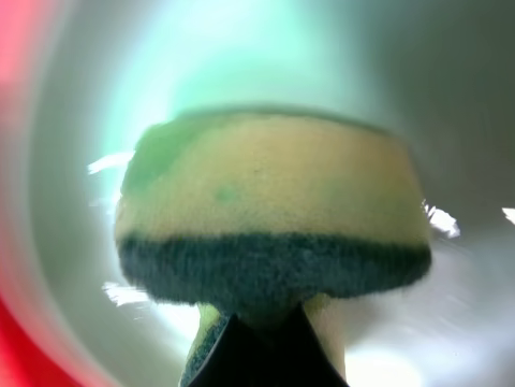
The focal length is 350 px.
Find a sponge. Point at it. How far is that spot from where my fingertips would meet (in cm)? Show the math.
Where the fingertips would meet: at (267, 317), depth ≈ 9.5 cm
Sponge: at (271, 221), depth ≈ 7.5 cm
Forward = object depth - fingertip depth = 7.5 - 9.5 = -2.0 cm
Right of the fingertips ≈ 0.1 cm
Down from the fingertips ≈ -2.8 cm
Distance = sqrt(forward^2 + right^2 + down^2) = sqrt((-2.0)^2 + 0.1^2 + (-2.8)^2) = 3.4 cm
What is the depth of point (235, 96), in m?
0.071
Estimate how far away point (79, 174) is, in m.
0.082
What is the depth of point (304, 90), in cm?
7.0
